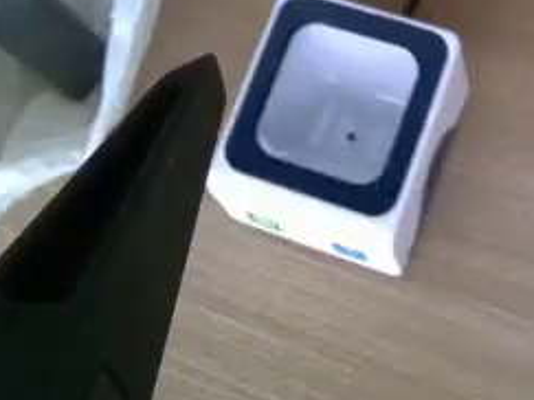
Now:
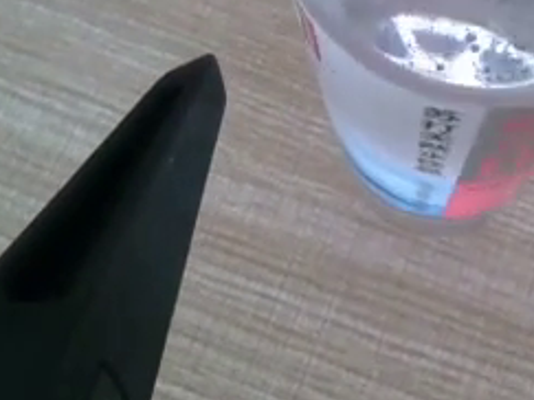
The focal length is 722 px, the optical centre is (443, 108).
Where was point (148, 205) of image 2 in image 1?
on the gripper
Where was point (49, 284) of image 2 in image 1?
on the gripper
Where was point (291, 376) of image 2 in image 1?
out of view
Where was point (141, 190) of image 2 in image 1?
on the gripper
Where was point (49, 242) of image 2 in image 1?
on the gripper
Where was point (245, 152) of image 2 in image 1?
out of view
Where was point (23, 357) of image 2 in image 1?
on the gripper
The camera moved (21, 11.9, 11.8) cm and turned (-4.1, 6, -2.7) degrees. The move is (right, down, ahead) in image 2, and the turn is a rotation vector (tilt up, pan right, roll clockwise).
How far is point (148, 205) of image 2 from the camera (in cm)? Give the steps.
In image 1: it moves with the camera, so can't triangulate
Depth ≈ 9.1 cm
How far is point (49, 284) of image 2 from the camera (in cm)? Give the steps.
In image 1: it moves with the camera, so can't triangulate
Depth ≈ 7.8 cm
